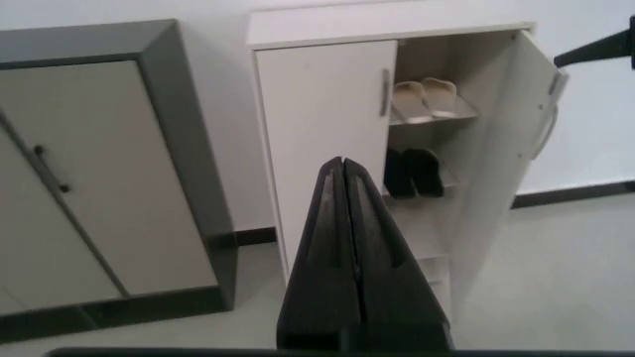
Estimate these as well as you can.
Q: between the surface at (397, 129) and the surface at (465, 42) which is further from camera
1: the surface at (465, 42) 2: the surface at (397, 129)
A: 2
Q: Which is the more faraway one, the surface at (363, 83) or the surface at (395, 136)?
1: the surface at (395, 136) 2: the surface at (363, 83)
A: 1
Q: What's the z-distance of the surface at (225, 147) from the camera?
1: 1778 millimeters 2: 839 millimeters
A: 2
Q: How far from the camera would you say the surface at (401, 116) is?
1: 167 millimeters 2: 1254 millimeters 3: 640 millimeters 4: 326 millimeters
A: 3
Q: Please give distance of the surface at (465, 42) from the surface at (395, 136).
1: 274 millimeters 2: 488 millimeters
A: 1
Q: How far back from the lens is the surface at (42, 339)?
1: 828 millimeters 2: 513 millimeters
A: 1
Q: What's the length of the vector from the surface at (42, 339) to the surface at (363, 83)?
1: 1010 millimeters 2: 467 millimeters
A: 1
